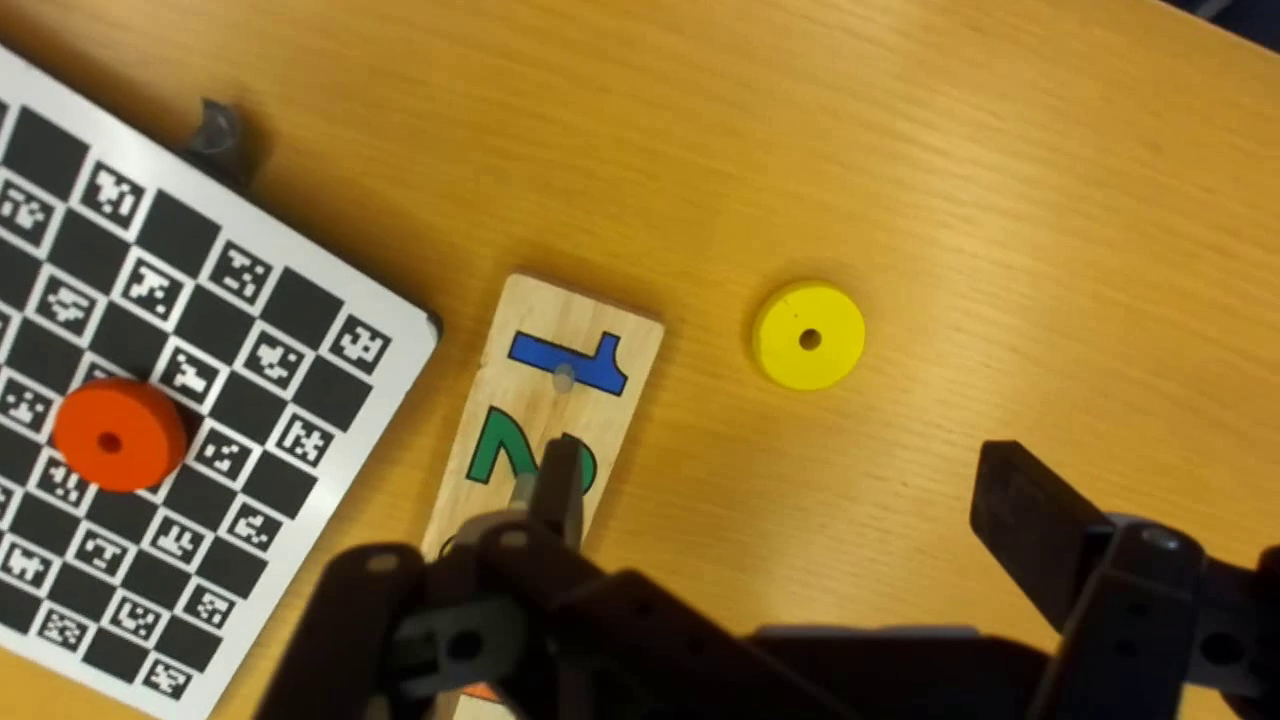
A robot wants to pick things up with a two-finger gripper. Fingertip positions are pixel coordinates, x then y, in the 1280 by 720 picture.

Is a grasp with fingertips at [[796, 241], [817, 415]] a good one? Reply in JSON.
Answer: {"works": true}

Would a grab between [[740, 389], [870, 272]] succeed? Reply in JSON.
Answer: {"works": true}

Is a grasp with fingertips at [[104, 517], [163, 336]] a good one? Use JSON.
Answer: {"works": true}

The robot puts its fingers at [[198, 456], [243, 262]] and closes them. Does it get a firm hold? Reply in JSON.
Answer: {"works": false, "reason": "finger_hits_object"}

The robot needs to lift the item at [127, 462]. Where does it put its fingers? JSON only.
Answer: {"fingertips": [[60, 356], [194, 498]]}

